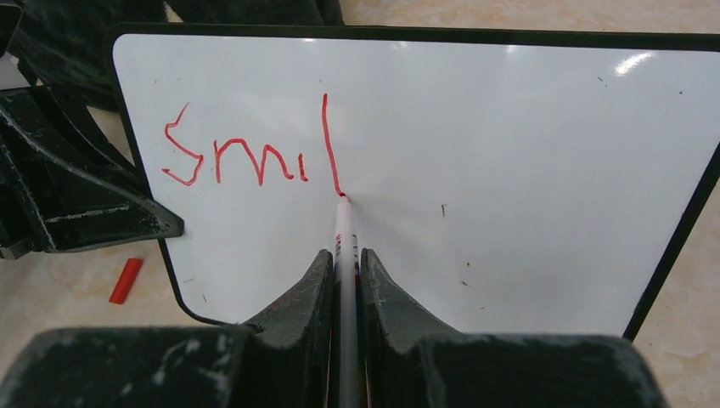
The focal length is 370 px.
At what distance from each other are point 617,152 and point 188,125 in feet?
0.708

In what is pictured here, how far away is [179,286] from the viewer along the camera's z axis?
278mm

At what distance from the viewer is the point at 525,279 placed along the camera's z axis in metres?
0.196

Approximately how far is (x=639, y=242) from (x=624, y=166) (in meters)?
0.040

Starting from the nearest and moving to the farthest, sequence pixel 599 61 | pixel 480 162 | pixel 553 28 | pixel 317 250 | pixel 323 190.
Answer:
pixel 599 61
pixel 480 162
pixel 323 190
pixel 317 250
pixel 553 28

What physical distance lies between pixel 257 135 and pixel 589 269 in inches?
7.31

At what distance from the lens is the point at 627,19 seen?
0.391 metres

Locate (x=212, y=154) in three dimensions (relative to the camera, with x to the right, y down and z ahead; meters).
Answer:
(-0.086, -0.030, 0.213)

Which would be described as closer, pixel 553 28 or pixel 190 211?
pixel 190 211

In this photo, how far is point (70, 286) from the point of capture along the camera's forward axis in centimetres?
34.2

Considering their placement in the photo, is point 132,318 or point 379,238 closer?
point 379,238

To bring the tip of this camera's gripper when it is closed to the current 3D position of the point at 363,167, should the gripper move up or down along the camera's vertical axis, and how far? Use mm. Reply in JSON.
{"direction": "up", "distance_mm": 41}

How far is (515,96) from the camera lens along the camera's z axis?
0.157m

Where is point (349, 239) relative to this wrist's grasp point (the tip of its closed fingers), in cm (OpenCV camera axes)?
(-0.1, -0.7, 0.5)

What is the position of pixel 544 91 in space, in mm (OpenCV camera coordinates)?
(77, -48, 153)

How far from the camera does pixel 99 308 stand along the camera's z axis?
0.328 meters

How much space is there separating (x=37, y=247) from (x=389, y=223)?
0.744 feet

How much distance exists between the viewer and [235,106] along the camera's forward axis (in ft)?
0.640

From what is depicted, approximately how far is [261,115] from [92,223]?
0.145m

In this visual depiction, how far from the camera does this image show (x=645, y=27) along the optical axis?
383 millimetres

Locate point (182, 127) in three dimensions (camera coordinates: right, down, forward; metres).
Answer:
(-0.102, -0.046, 0.210)

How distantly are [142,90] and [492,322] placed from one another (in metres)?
0.241

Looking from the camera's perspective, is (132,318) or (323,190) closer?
(323,190)

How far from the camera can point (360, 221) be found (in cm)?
20.7

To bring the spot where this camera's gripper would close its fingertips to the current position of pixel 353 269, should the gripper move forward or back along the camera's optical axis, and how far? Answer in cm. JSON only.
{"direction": "back", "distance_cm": 2.0}

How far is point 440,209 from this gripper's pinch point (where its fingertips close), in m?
0.065

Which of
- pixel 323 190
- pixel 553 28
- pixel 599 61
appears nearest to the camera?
pixel 599 61
